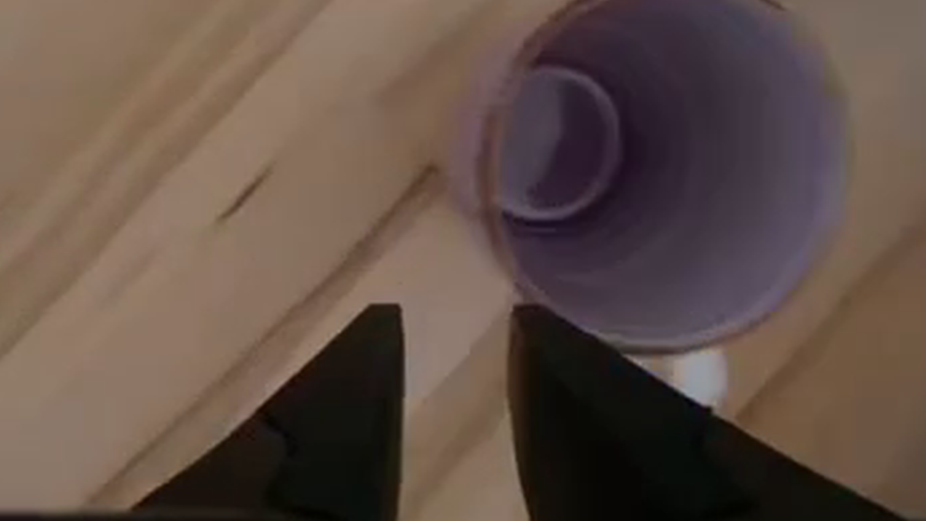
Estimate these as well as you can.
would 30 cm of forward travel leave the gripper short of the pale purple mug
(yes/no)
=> No
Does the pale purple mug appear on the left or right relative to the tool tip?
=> Right, no doubt.
